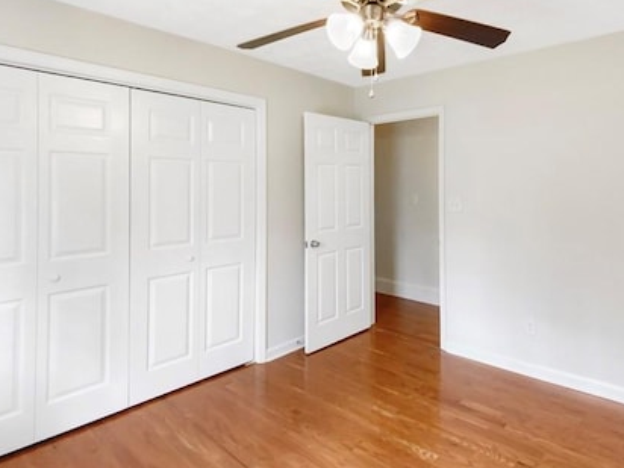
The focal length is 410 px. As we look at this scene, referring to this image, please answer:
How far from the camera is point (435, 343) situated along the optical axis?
3.66 m

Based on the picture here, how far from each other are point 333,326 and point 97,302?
1.83 meters

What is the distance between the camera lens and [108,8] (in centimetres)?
243

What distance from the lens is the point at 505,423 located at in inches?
94.9

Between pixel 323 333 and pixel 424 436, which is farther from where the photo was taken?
pixel 323 333

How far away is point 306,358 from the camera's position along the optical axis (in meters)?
3.50

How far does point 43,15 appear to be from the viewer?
2.34 m

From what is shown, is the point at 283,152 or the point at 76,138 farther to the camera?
the point at 283,152

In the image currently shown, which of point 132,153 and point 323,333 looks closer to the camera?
point 132,153

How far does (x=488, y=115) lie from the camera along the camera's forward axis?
301cm

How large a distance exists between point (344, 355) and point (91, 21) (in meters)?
2.88

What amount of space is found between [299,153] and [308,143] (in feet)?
0.47

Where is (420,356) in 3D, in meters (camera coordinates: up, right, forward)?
(-1.00, 0.91, 3.40)

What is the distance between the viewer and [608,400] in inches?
100

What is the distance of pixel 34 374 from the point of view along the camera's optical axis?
2.51 meters

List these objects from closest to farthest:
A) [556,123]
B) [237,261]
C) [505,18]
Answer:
1. [505,18]
2. [556,123]
3. [237,261]

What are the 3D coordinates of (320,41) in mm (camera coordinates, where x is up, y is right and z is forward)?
(1296, 68, 2707)

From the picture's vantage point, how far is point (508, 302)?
3.03 m

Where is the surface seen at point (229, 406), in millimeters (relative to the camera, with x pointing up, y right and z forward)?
(-1078, -492, 2827)

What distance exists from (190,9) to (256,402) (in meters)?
2.42

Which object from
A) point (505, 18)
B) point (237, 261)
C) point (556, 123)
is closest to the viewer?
point (505, 18)

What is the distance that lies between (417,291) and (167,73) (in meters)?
3.69

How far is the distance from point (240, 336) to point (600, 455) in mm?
2441
